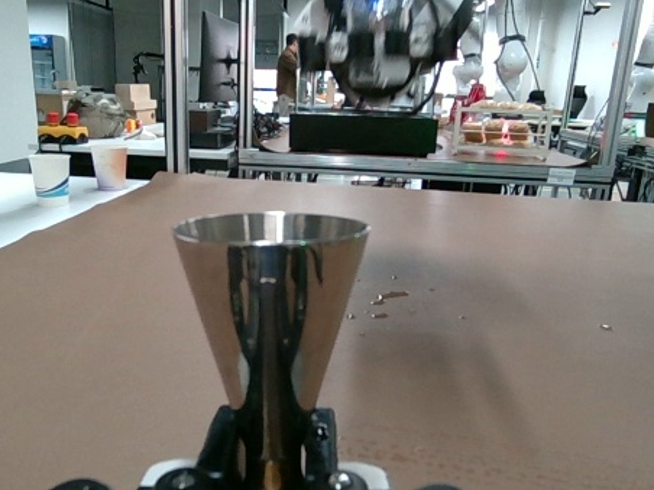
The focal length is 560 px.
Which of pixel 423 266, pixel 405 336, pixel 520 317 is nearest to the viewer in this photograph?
pixel 405 336

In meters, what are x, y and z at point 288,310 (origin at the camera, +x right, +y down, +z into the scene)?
(-0.008, 0.013, 0.114)

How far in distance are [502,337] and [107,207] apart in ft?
2.21

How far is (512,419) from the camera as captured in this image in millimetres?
369

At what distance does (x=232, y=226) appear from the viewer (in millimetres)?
142

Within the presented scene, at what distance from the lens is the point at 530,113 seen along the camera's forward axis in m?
2.10

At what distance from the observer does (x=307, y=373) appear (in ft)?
0.41

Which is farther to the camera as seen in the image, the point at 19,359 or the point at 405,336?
the point at 405,336

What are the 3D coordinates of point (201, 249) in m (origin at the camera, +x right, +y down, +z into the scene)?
(-0.026, 0.001, 0.114)

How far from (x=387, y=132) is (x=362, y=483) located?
180.2 centimetres

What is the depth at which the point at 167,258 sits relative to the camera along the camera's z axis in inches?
26.22

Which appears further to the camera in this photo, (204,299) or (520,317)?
(520,317)

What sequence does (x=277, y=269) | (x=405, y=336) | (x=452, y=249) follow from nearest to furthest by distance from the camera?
1. (x=277, y=269)
2. (x=405, y=336)
3. (x=452, y=249)

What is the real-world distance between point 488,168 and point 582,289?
1.24m

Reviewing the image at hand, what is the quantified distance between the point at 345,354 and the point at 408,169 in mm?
1433

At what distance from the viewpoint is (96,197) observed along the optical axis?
1.03 m

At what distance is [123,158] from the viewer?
3.681ft

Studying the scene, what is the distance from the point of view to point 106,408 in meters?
0.35

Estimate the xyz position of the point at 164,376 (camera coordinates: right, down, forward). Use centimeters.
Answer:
(-11.7, 9.5, 39.9)

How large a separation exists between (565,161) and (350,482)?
6.598 ft

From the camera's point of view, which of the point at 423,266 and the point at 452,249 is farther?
the point at 452,249

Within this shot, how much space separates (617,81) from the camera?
1746 millimetres

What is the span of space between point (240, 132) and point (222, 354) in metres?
1.75
